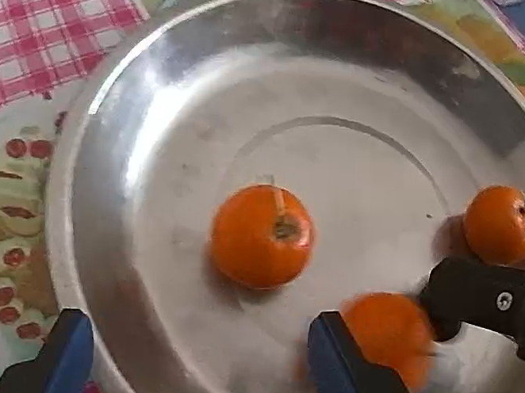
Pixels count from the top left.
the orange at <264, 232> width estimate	4 cm
